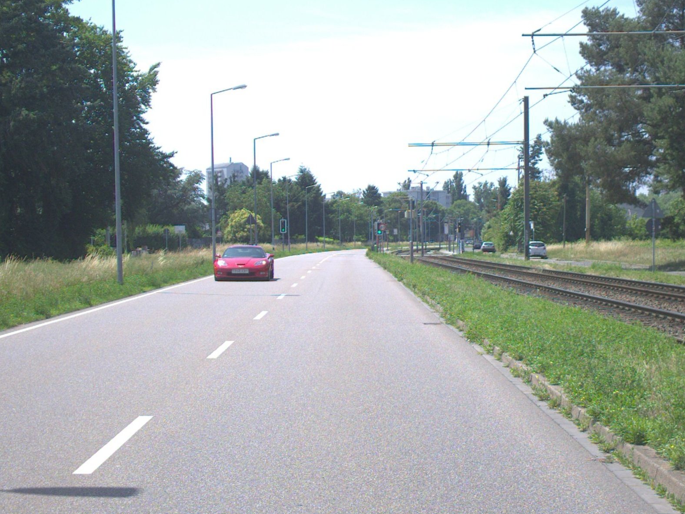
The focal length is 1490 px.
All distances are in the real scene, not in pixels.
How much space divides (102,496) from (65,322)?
18.1 meters

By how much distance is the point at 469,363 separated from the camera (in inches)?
711

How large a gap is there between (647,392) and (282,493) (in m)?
4.26

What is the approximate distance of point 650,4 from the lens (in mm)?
77417

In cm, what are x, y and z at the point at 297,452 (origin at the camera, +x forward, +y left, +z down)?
(1067, 32, 139)

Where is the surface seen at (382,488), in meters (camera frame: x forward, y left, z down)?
(9.09, -0.24, 1.40)

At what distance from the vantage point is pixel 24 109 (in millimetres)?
79565

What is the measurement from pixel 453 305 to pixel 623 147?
46213 mm

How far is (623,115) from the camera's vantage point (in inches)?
2981

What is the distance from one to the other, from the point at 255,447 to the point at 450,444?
1443mm

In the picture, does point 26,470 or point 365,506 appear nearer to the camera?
point 365,506

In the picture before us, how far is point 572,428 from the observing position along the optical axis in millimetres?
12055

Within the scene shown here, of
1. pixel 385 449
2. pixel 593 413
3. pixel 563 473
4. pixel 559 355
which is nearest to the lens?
pixel 563 473

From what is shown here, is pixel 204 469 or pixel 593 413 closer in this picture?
pixel 204 469

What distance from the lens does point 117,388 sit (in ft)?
49.8

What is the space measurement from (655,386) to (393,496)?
4586 mm

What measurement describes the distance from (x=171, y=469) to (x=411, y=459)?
1.65 metres

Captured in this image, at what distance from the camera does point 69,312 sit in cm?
2874

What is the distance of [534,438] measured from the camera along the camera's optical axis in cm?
1134

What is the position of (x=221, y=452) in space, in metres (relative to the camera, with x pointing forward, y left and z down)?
(10.59, 0.86, 1.38)

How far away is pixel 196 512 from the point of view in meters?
8.36

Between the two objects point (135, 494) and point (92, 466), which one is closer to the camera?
point (135, 494)

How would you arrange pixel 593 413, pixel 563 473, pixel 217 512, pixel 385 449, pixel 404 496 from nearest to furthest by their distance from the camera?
pixel 217 512 → pixel 404 496 → pixel 563 473 → pixel 385 449 → pixel 593 413
